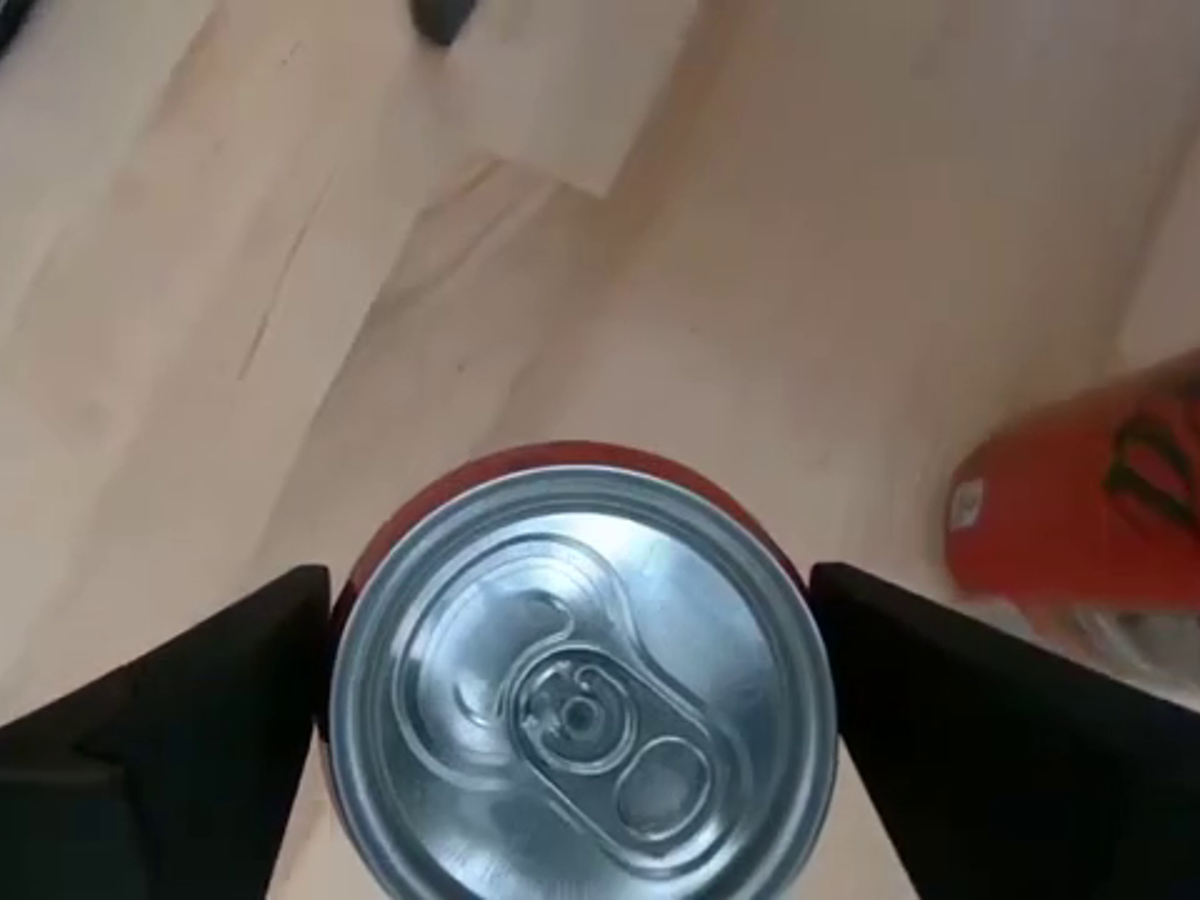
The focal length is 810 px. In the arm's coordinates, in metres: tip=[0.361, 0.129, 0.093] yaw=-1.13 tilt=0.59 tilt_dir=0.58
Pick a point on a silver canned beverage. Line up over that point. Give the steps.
Silver canned beverage: pixel (578, 723)
Spot straight below the gripper: (579, 589)
Error right in the picture ≈ -0.001 m
Error up in the picture ≈ -0.015 m
Picture right, in the arm's axes = (cos(yaw), sin(yaw)) = (cos(-1.13), sin(-1.13)) = (0.427, -0.904)
Picture up, in the arm's axes = (-sin(yaw), cos(yaw)) = (0.904, 0.427)
Move = error right × picture right + error up × picture up = -0.001 × (0.427, -0.904) + (-0.015) × (0.904, 0.427) = (-0.014, -0.006) m
New position = tip + move = (0.361, 0.129) + (-0.014, -0.006) = (0.347, 0.123) m
Length of the move = √((-0.014)² + (-0.006)²) = 0.015 m
Lined up to begin with (within 0.02 m)? 0.015 < 0.02, so yes
